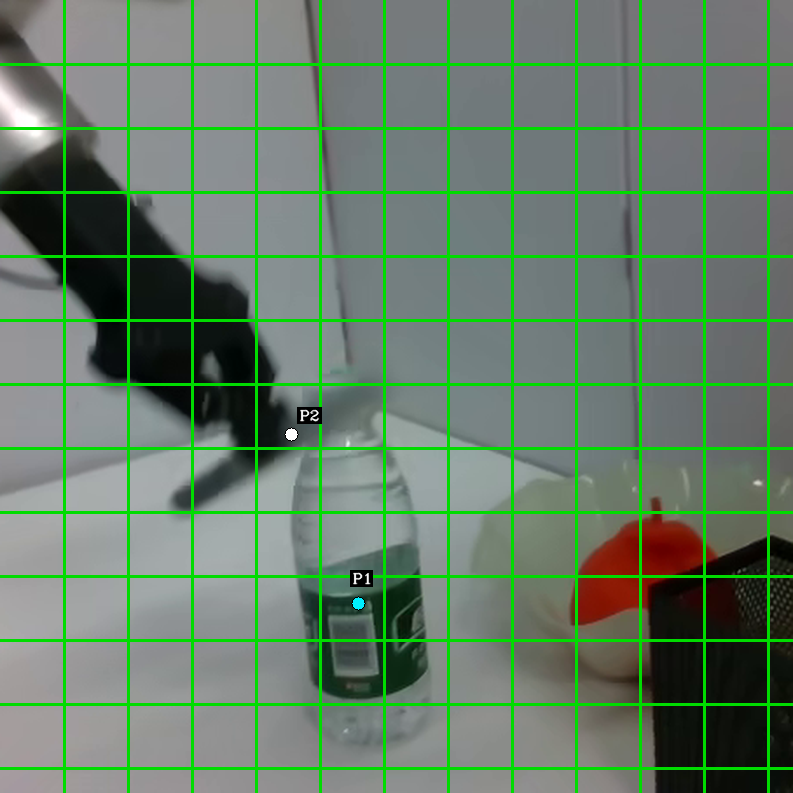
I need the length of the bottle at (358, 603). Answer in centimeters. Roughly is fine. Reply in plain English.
It's about 15 cm long.
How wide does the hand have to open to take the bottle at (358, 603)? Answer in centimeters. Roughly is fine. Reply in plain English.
roughly 6 cm
